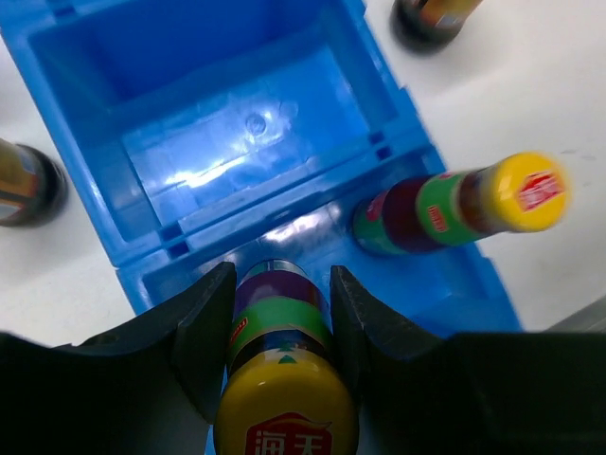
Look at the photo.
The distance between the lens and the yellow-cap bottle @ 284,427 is 8.4 centimetres.
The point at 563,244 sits 36.0 centimetres from the camera.
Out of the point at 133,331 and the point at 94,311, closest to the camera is the point at 133,331.
